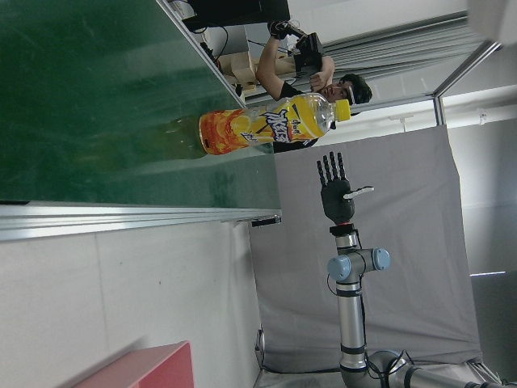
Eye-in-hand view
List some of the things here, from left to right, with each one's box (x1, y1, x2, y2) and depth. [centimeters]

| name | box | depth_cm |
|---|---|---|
| pink box | [75, 341, 194, 388] | 63.5 |
| yellow plastic bottle | [199, 93, 351, 154] | 52.7 |
| gray curtain | [250, 127, 481, 373] | 158.3 |

